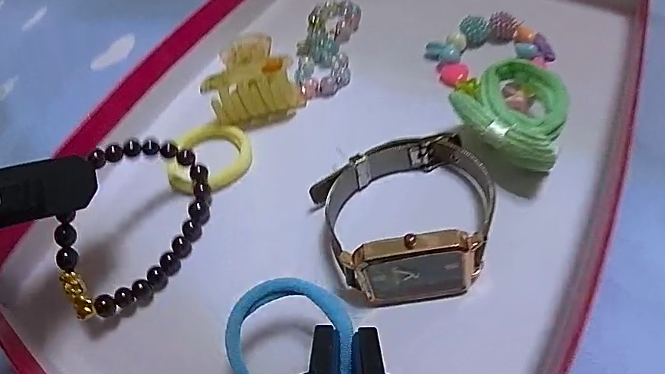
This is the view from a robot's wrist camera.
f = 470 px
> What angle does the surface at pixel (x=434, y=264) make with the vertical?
~12°
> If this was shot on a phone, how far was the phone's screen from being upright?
~50°
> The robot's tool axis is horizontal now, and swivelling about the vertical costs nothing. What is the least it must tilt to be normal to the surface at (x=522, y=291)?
~88°
